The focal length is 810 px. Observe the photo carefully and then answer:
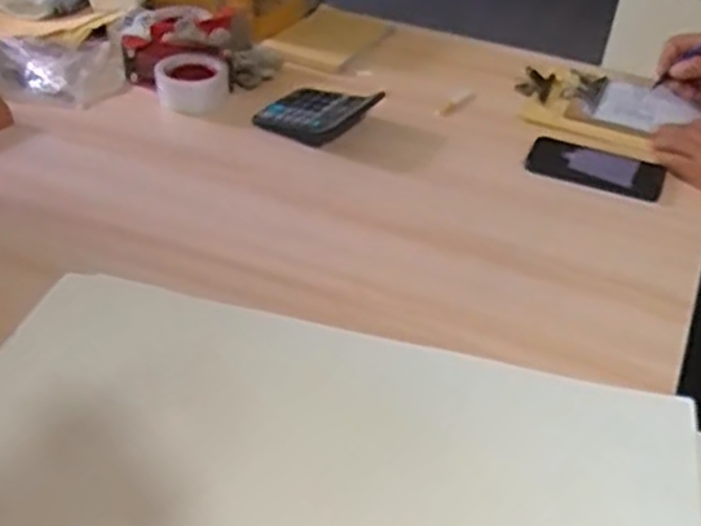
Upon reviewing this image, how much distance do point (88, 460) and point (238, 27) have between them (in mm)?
812

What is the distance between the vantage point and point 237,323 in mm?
631

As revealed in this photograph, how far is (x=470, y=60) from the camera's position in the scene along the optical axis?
1.249 metres

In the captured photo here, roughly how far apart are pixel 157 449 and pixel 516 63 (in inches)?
35.17

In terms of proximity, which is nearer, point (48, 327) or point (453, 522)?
point (453, 522)

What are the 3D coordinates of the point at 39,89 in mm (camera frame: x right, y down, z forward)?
(-426, -233, 1128)

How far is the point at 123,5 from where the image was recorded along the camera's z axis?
1.359 meters

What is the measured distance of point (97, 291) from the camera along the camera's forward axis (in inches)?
26.09

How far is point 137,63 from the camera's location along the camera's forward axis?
1151 mm

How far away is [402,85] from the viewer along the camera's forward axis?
1168 mm

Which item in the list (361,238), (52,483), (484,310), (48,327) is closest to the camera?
(52,483)

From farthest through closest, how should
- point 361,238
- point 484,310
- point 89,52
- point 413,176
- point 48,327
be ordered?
point 89,52 → point 413,176 → point 361,238 → point 484,310 → point 48,327

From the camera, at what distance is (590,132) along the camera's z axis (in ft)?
3.668

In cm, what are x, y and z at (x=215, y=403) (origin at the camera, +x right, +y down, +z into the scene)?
(-9.9, 10.3, 57.7)

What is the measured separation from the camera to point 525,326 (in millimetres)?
781

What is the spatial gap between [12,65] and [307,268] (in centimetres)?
60.1

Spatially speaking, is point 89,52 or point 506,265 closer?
point 506,265

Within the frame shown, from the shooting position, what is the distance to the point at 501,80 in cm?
120.6

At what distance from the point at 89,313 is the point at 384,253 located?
33.5cm

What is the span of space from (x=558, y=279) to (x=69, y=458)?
519mm

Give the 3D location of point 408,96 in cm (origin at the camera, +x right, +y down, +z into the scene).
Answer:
(7.8, -22.3, 113.3)

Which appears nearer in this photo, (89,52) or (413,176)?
(413,176)

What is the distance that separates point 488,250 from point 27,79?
692 millimetres
